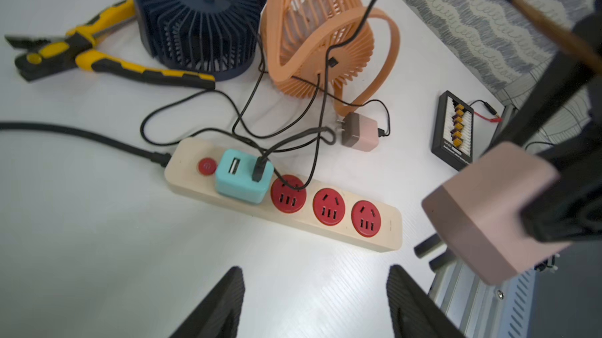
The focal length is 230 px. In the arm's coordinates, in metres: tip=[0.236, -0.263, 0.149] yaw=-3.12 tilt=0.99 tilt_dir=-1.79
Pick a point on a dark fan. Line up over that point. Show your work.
Dark fan: pixel (198, 8)
Going straight down, the gripper lands at: (266, 277)
Gap right in the image ≈ -0.102 m
Gap up in the image ≈ 0.231 m
Image right, in the arm's axes = (cos(yaw), sin(yaw)) = (cos(-3.12), sin(-3.12)) = (-1.000, -0.022)
Image up, in the arm's axes = (-sin(yaw), cos(yaw)) = (0.022, -1.000)
Move = gap right · image right + gap up · image up = -0.102 · (-1.000, -0.022) + 0.231 · (0.022, -1.000) = (0.107, -0.229) m
Goal = tip + move = (0.236, -0.263) + (0.107, -0.229) = (0.343, -0.492) m
Distance to move = √(0.107² + (-0.229)²) = 0.253 m
Lined up to begin with (within 0.02 m)? 0.253 ≥ 0.02, so no
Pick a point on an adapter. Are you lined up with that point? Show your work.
Adapter: pixel (236, 184)
Going straight down, the gripper lands at: (266, 277)
Gap right in the image ≈ -0.039 m
Gap up in the image ≈ 0.057 m
Image right, in the arm's axes = (cos(yaw), sin(yaw)) = (cos(-3.12), sin(-3.12)) = (-1.000, -0.022)
Image up, in the arm's axes = (-sin(yaw), cos(yaw)) = (0.022, -1.000)
Move = gap right · image right + gap up · image up = -0.039 · (-1.000, -0.022) + 0.057 · (0.022, -1.000) = (0.040, -0.056) m
Goal = tip + move = (0.236, -0.263) + (0.040, -0.056) = (0.276, -0.319) m
Distance to move = √(0.040² + (-0.056)²) = 0.069 m
Lined up (within 0.02 m)? 0.069 ≥ 0.02, so no
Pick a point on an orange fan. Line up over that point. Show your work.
Orange fan: pixel (314, 11)
Going straight down, the gripper lands at: (266, 277)
Gap right in the image ≈ 0.012 m
Gap up in the image ≈ 0.233 m
Image right, in the arm's axes = (cos(yaw), sin(yaw)) = (cos(-3.12), sin(-3.12)) = (-1.000, -0.022)
Image up, in the arm's axes = (-sin(yaw), cos(yaw)) = (0.022, -1.000)
Move = gap right · image right + gap up · image up = 0.012 · (-1.000, -0.022) + 0.233 · (0.022, -1.000) = (-0.007, -0.233) m
Goal = tip + move = (0.236, -0.263) + (-0.007, -0.233) = (0.229, -0.496) m
Distance to move = √((-0.007)² + (-0.233)²) = 0.233 m
Lined up to begin with (within 0.02 m)? 0.233 ≥ 0.02, so no
